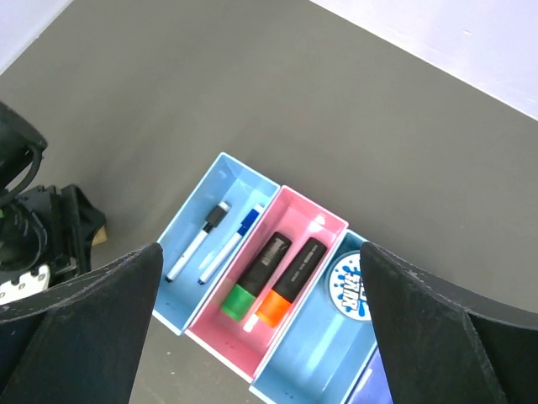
1. what is distance of the light blue bin at pixel (232, 183) to the camera
I need it in mm.
401mm
2. left/right distance from the fingertips to the light blue bin at pixel (232, 183)
I need it in mm.
Left: 40mm
3. Advance the TCP 34mm along its approach direction: would it remain short of the green cap at pixel (239, 300)?
Yes
4. What is the distance that the fingertips are from the orange cap at pixel (273, 309) in mm?
222mm
5. Which way to the green cap at pixel (239, 300) from the tool tip, left or right?
Left
